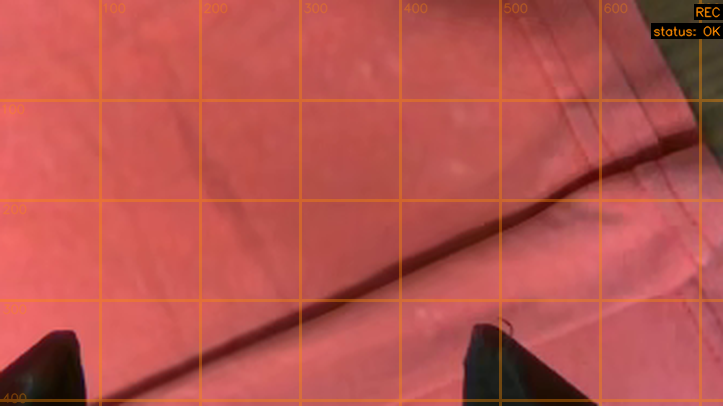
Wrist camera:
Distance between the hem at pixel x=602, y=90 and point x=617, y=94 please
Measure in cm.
My estimate is 0.4cm.
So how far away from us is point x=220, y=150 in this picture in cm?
I'd say 23.3cm.
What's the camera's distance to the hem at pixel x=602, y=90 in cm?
It's 21.1cm away.
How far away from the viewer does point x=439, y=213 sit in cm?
Its depth is about 22.3cm.
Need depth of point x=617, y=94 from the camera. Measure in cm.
It's about 21.0cm away.
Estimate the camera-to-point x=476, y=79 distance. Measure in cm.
Somewhere near 21.6cm.
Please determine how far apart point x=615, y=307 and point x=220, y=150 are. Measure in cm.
Best guess: 12.9cm.
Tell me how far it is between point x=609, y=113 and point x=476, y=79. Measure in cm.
Close to 3.8cm.
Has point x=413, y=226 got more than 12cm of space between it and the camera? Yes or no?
yes
